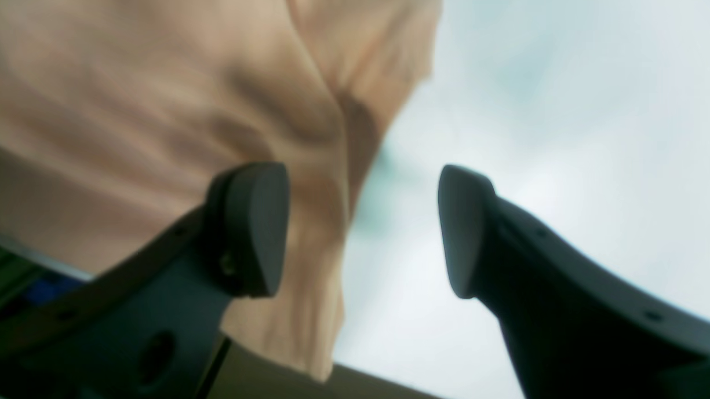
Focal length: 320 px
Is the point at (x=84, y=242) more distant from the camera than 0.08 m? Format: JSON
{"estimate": true}
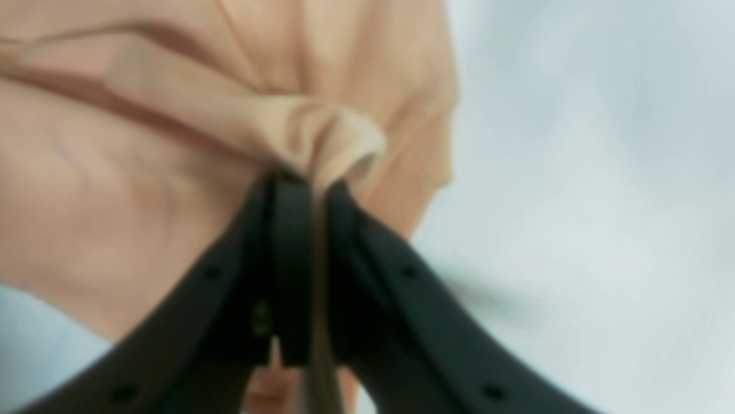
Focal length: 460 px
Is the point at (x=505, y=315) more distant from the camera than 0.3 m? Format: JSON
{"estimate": false}
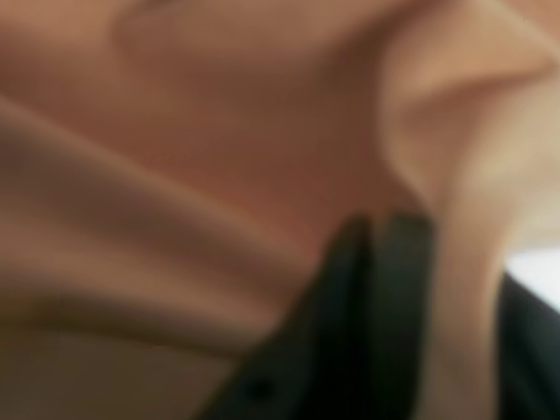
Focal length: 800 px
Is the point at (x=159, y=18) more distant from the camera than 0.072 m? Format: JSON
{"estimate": true}
